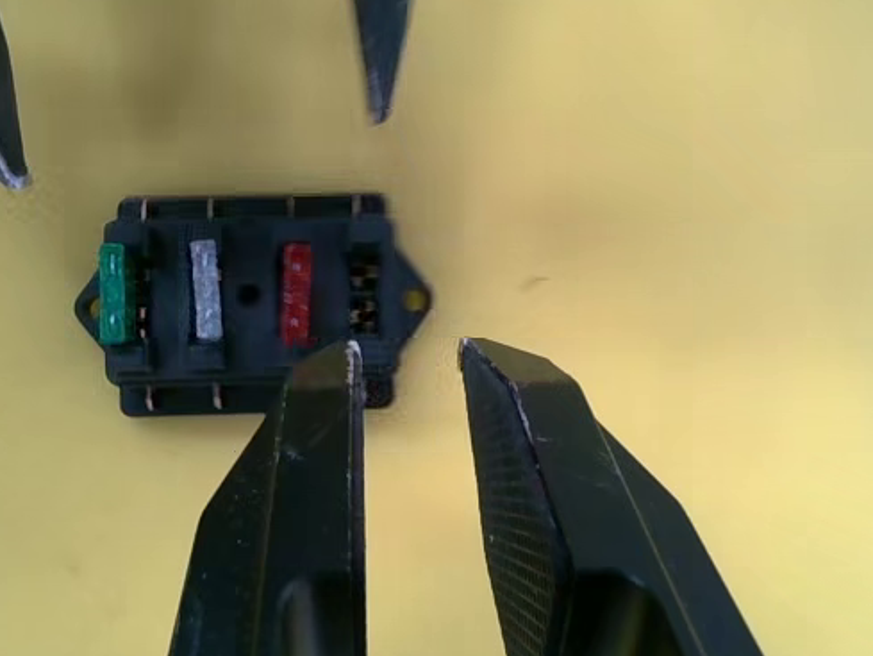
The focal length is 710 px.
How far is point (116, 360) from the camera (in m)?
0.145
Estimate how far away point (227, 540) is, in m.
0.064
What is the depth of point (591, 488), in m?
0.065
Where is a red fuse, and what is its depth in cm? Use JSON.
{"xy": [297, 254], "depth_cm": 14.8}
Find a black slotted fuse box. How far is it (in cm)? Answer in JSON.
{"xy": [213, 292], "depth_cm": 14.6}
